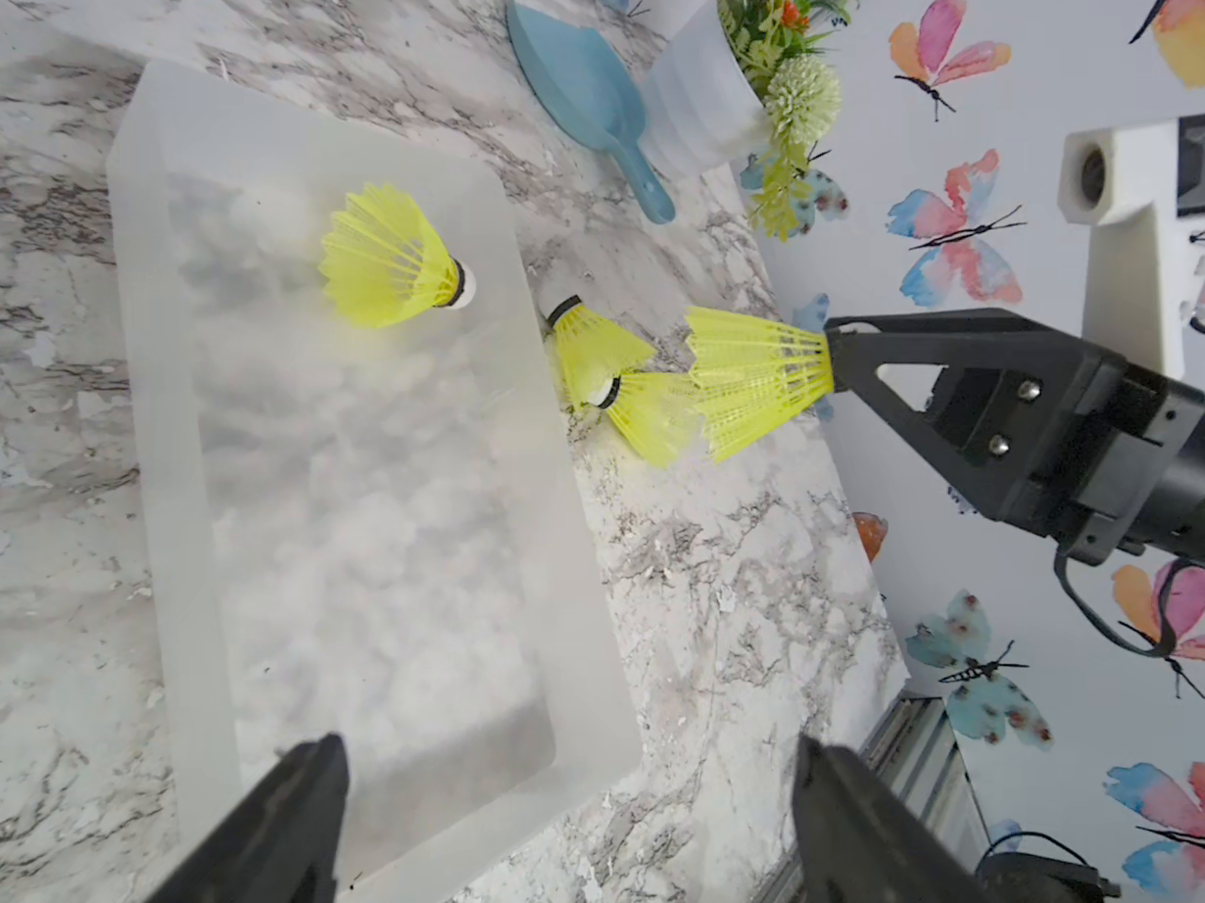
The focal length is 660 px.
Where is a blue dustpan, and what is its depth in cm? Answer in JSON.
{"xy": [566, 44], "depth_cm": 56.8}
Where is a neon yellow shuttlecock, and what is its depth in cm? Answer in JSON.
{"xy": [390, 268], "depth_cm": 30.7}
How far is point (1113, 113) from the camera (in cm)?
60.7
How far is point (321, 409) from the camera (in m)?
0.300
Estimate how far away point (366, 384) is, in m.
0.321
